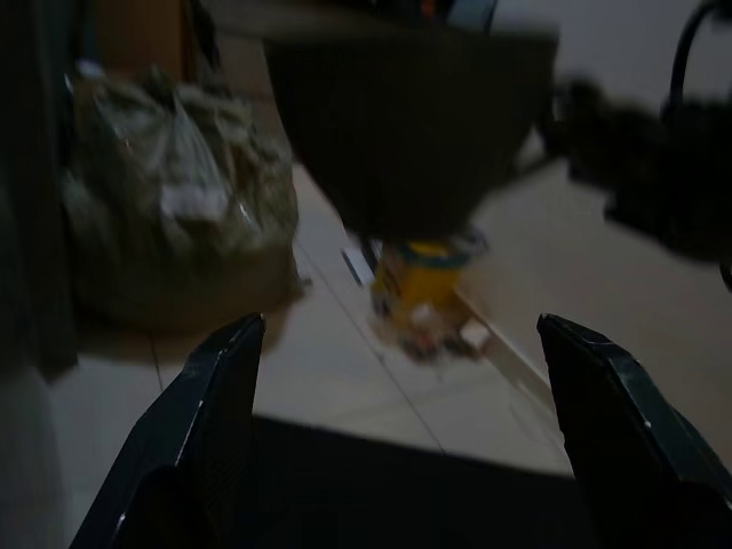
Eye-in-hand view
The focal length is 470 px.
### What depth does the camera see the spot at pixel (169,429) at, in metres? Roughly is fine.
Approximately 0.07 metres

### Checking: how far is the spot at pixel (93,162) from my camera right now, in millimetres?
Approximately 919 millimetres

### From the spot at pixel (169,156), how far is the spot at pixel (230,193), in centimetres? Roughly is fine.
Approximately 14 centimetres

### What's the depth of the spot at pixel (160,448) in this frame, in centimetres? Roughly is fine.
Approximately 7 centimetres

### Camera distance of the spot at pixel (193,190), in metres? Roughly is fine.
Approximately 0.97 metres

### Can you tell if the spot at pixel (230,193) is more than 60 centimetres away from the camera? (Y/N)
Y

